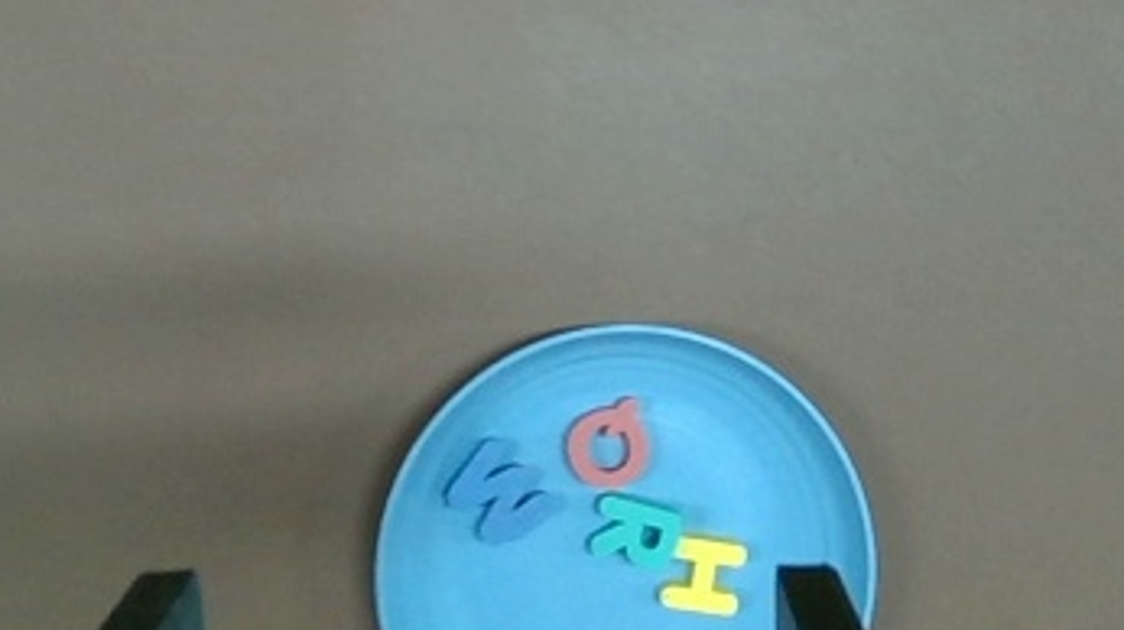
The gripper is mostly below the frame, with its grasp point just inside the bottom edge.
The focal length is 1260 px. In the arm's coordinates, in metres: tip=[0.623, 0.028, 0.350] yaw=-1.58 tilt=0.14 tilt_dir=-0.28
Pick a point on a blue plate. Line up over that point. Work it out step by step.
Blue plate: pixel (576, 628)
Spot straight below the gripper: (507, 310)
Gap right in the image ≈ 0.025 m
Gap up in the image ≈ -0.129 m
Image right, in the arm's axes = (cos(yaw), sin(yaw)) = (cos(-1.58), sin(-1.58)) = (-0.009, -1.000)
Image up, in the arm's axes = (-sin(yaw), cos(yaw)) = (1.000, -0.009)
Move = gap right × image right + gap up × image up = 0.025 × (-0.009, -1.000) + (-0.129) × (1.000, -0.009) = (-0.129, -0.024) m
Goal = tip + move = (0.623, 0.028) + (-0.129, -0.024) = (0.494, 0.004) m
Length of the move = √((-0.129)² + (-0.024)²) = 0.131 m
Lined up to begin with (within 0.02 m)? 0.131 ≥ 0.02, so no
